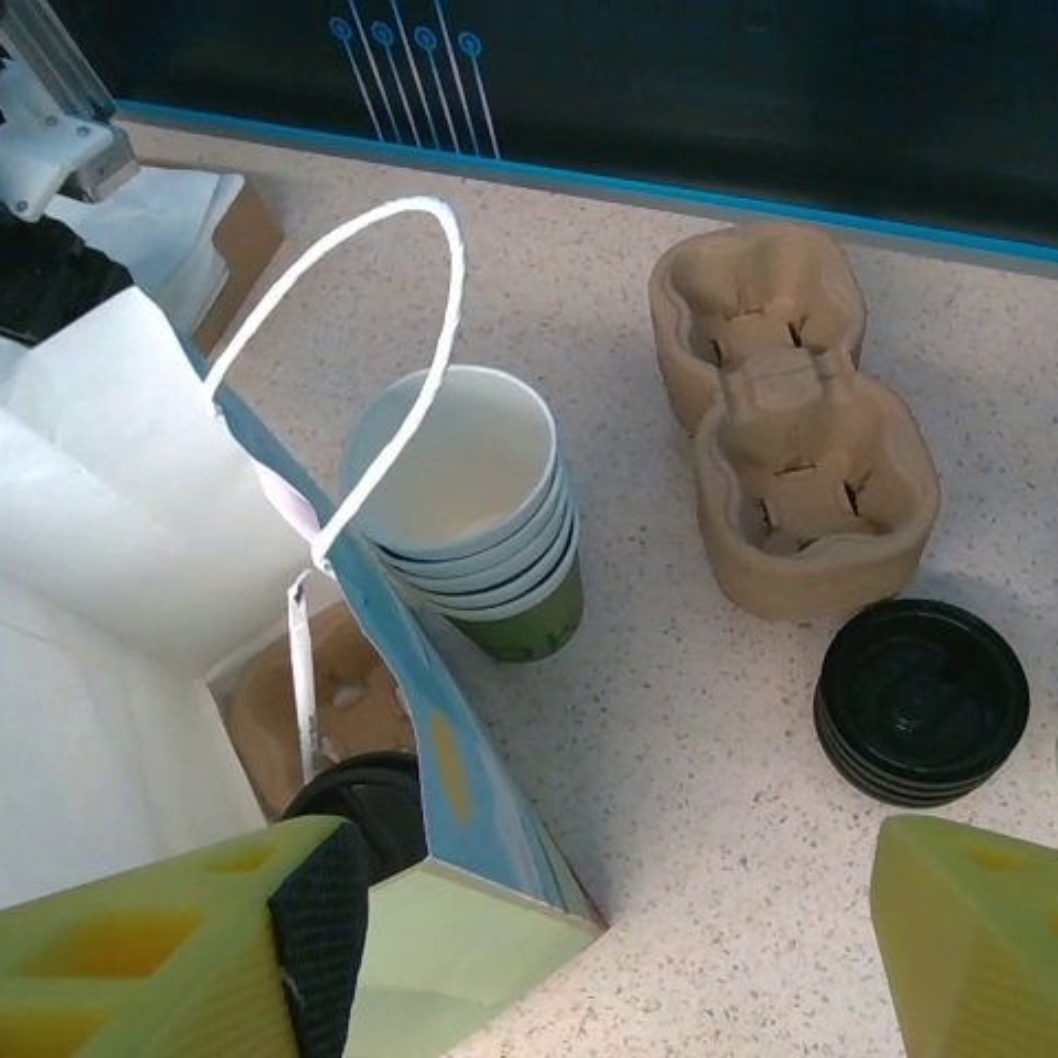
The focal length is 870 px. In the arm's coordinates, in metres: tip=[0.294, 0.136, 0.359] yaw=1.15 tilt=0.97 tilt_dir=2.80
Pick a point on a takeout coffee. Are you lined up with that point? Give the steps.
Takeout coffee: at (362, 799)
Going straight down, the gripper lands at: (696, 977)
Error right in the image ≈ -0.119 m
Error up in the image ≈ 0.057 m
Image right, in the arm's axes = (cos(yaw), sin(yaw)) = (cos(1.15), sin(1.15)) = (0.408, 0.913)
Image up, in the arm's axes = (-sin(yaw), cos(yaw)) = (-0.913, 0.408)
Move = error right × image right + error up × image up = -0.119 × (0.408, 0.913) + 0.057 × (-0.913, 0.408) = (-0.101, -0.085) m
Target = tip + move = (0.294, 0.136) + (-0.101, -0.085) = (0.193, 0.051) m
Distance to move = √((-0.101)² + (-0.085)²) = 0.132 m
Lined up (within 0.02 m)? 0.132 ≥ 0.02, so no
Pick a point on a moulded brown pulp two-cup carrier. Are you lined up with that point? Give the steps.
Moulded brown pulp two-cup carrier: at (785, 419)
Going straight down, the gripper lands at: (696, 977)
Error right in the image ≈ 0.060 m
Error up in the image ≈ 0.243 m
Image right, in the arm's axes = (cos(yaw), sin(yaw)) = (cos(1.15), sin(1.15)) = (0.408, 0.913)
Image up, in the arm's axes = (-sin(yaw), cos(yaw)) = (-0.913, 0.408)
Move = error right × image right + error up × image up = 0.060 × (0.408, 0.913) + 0.243 × (-0.913, 0.408) = (-0.197, 0.154) m
Target = tip + move = (0.294, 0.136) + (-0.197, 0.154) = (0.097, 0.290) m
Distance to move = √((-0.197)² + 0.154²) = 0.250 m
Lined up (within 0.02 m)? 0.250 ≥ 0.02, so no
